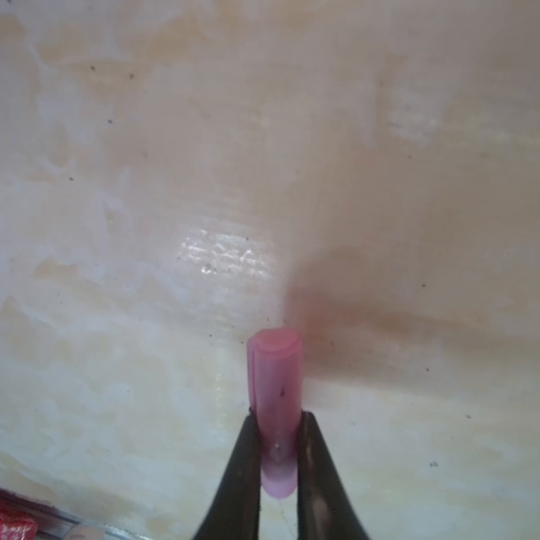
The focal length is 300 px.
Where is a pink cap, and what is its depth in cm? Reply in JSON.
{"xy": [275, 347], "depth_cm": 7.8}
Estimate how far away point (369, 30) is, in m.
0.067
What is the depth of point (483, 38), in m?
0.064
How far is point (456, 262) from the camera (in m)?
0.083
